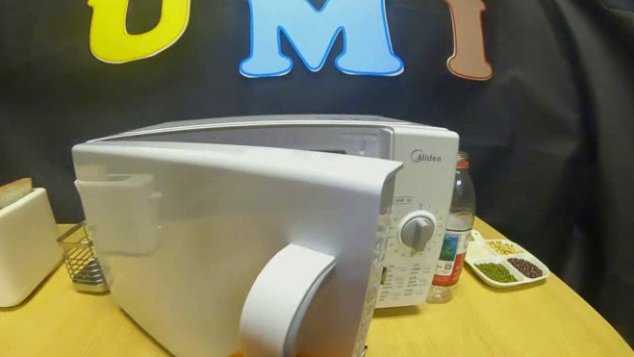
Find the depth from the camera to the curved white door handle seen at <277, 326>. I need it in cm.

approximately 9.4 centimetres

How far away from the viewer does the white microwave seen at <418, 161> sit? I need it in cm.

approximately 29.3 centimetres

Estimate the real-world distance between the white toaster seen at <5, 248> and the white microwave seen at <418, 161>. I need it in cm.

approximately 56.3 centimetres

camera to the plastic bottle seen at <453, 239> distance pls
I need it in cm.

approximately 34.9 centimetres

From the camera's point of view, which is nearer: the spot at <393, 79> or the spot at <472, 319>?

the spot at <472, 319>

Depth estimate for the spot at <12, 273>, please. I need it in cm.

approximately 28.6 centimetres

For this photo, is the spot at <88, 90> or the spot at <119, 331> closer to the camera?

the spot at <119, 331>

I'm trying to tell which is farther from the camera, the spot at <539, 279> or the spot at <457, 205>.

the spot at <539, 279>

